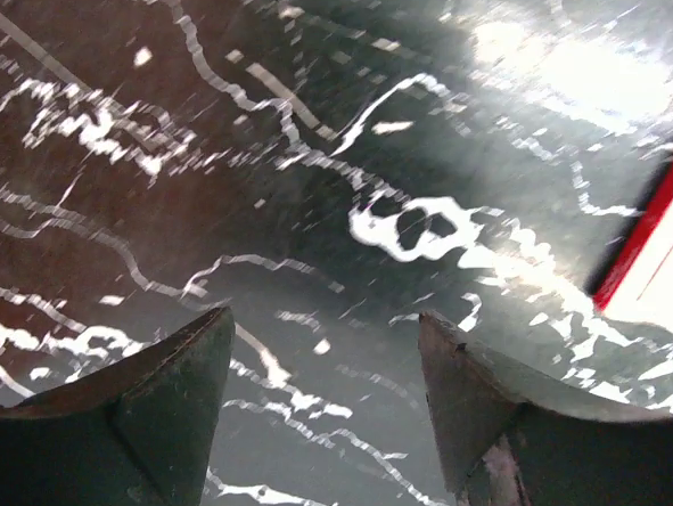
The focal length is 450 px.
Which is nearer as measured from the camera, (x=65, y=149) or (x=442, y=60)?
(x=442, y=60)

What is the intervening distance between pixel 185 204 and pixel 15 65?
0.079 m

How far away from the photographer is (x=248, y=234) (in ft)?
0.557

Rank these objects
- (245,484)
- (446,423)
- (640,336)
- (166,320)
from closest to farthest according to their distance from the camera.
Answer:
(446,423) < (640,336) < (166,320) < (245,484)

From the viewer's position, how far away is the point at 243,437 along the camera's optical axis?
8.27 inches

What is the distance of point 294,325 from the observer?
0.595ft

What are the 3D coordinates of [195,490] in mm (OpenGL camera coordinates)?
(-36, -60, -109)

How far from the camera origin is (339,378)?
0.187 meters

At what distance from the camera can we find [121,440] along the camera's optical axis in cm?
7.0

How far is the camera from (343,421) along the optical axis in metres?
0.195

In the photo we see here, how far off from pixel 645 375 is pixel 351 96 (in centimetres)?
14.6

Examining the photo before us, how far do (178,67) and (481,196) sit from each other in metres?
0.112

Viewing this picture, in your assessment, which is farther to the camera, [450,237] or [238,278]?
[238,278]

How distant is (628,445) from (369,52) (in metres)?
0.126

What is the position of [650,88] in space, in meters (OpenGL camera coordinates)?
(0.091, 0.048, -0.130)

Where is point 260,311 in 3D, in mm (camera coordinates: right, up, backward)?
(-31, -24, -182)

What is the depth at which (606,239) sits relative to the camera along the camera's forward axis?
0.147 m

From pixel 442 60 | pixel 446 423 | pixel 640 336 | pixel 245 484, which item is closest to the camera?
pixel 446 423

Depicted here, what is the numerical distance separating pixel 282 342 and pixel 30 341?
130 millimetres

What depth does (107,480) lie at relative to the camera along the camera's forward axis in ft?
0.217

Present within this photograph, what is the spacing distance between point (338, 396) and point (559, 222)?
0.364ft

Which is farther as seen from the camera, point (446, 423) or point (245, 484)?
point (245, 484)

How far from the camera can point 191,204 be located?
0.169 m
